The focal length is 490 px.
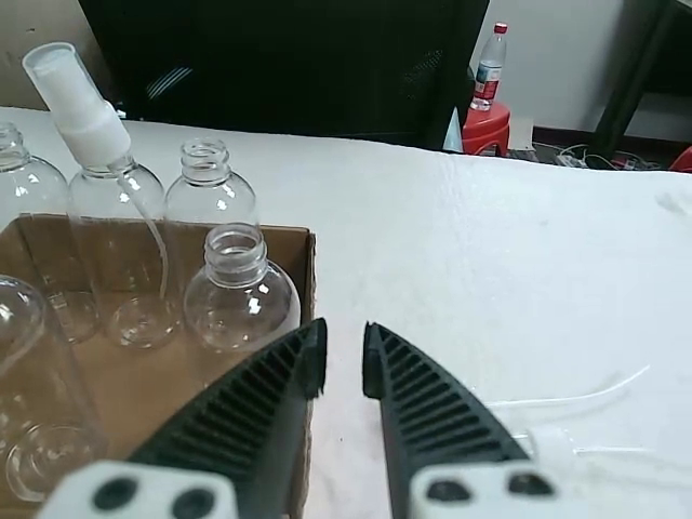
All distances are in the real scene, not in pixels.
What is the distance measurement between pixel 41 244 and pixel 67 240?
0.052ft

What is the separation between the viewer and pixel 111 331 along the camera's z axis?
10.01 inches

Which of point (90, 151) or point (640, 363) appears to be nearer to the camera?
point (90, 151)

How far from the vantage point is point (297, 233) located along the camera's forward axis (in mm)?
255

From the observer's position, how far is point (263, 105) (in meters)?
0.59

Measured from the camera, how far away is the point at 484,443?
3.47 inches

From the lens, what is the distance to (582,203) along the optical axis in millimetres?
407

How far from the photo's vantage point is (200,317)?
0.16 m

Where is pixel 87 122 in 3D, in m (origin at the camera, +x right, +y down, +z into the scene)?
(-0.097, -0.050, 0.177)

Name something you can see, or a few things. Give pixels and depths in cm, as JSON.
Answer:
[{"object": "drink bottle", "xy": [490, 65], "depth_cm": 125.8}]

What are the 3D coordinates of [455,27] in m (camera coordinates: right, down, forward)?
(0.104, -0.241, 0.508)

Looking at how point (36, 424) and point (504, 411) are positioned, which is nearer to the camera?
point (36, 424)

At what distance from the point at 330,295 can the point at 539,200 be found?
212 mm

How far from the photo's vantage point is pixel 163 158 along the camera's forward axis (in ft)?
1.30

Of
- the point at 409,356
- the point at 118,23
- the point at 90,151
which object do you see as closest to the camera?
the point at 409,356

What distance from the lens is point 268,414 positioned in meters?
0.10

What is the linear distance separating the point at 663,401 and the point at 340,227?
0.22 metres

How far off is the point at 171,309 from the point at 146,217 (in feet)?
0.23
